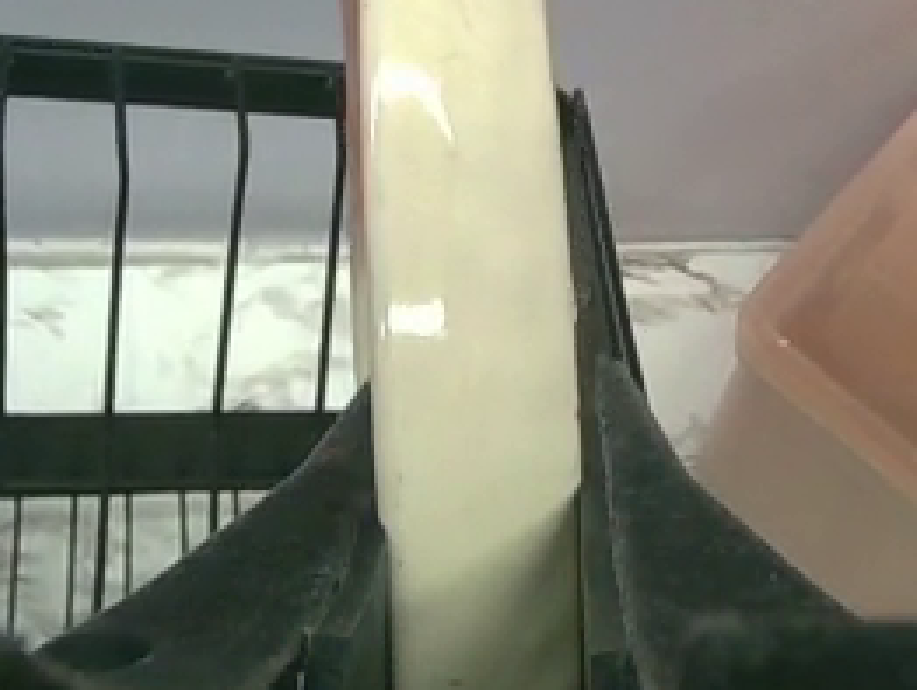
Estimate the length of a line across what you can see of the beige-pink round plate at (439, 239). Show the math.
Real size ≈ 1.6 cm
Opposite edges: (356, 298), (573, 288)
Size in pixels = sqrt((573 - 356)^2 + (298 - 288)^2) = 217 px
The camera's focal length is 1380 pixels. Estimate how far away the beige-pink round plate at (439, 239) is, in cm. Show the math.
Distance = focal length * real size / size in pixels = 1380 * 1.6 / 217 = 10.2 cm
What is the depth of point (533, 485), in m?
0.097
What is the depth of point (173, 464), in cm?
45.7
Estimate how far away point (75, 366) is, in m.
0.520
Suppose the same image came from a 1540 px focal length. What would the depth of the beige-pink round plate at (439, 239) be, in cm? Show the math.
Distance = focal length * real size / size in pixels = 1540 * 1.6 / 217 = 11.4 cm
